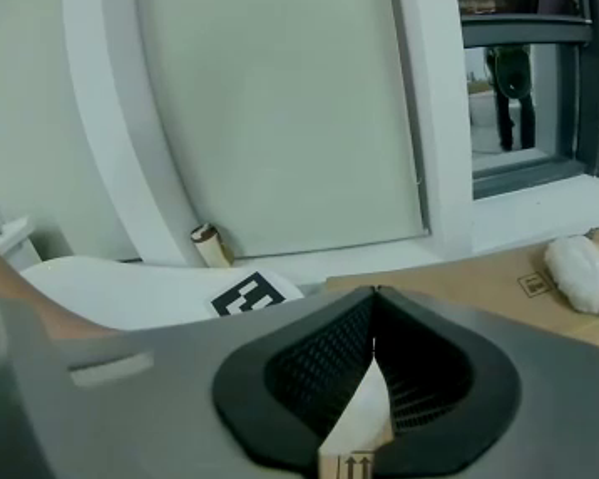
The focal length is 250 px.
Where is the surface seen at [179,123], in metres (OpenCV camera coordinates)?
(-0.405, -0.347, 0.769)

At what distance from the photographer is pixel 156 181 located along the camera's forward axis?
0.79 metres

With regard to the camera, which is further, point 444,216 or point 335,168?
point 335,168

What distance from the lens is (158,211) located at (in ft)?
2.65

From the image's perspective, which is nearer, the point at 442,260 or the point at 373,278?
the point at 373,278

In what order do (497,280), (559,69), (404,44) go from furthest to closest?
1. (559,69)
2. (404,44)
3. (497,280)

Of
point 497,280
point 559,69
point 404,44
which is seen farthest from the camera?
point 559,69

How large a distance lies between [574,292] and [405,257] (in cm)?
48.0

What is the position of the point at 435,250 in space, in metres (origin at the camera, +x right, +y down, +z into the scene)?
(0.401, 0.049, 0.696)

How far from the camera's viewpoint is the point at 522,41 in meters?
0.44

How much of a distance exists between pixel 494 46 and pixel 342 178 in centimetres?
69.9

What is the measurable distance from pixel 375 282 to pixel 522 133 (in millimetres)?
1074

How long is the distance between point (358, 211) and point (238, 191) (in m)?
0.40

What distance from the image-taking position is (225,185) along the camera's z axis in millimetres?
854

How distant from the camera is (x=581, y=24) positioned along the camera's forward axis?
1.000ft

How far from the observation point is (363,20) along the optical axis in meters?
0.50

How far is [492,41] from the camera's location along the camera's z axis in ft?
1.57

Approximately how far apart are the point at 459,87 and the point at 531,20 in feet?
1.81

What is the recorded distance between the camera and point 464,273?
46.7 cm

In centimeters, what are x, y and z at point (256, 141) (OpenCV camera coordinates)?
(-14.0, -28.8, 75.0)

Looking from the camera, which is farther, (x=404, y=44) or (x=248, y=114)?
(x=248, y=114)

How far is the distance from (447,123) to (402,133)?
215 millimetres

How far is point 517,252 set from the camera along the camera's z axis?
43.3cm
